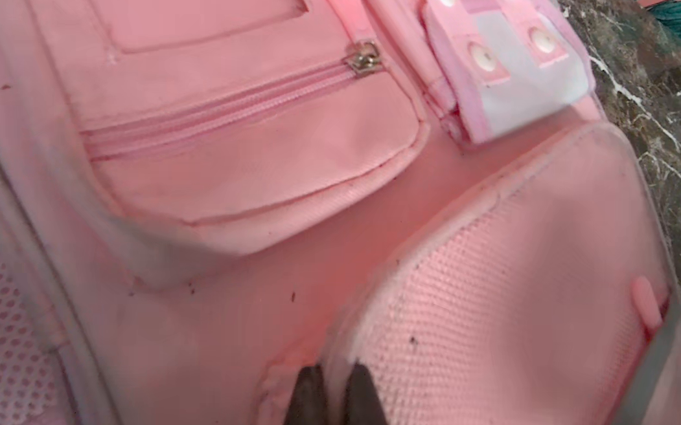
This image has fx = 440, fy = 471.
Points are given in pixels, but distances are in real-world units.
So how far is the point at (255,390) from the point at (85,174)? No need to be exact. around 7 cm
Estimate the real-world distance between the point at (65,66) and the point at (404,83). No need to be exact. around 12 cm
Depth order question: does the point at (404,83) come after the point at (85,174) going away from the camera? Yes or no? yes
From the camera, how far is the point at (443,397)? No need to be exact. around 13 cm
Are the camera and the point at (65,66) more than 20 cm apart? Yes or no? no
Find the distance between the point at (43,25) and the camera. No need to be exact. around 11 cm
What's the z-distance of the point at (37,15) from the camera? No need to be exact. around 11 cm
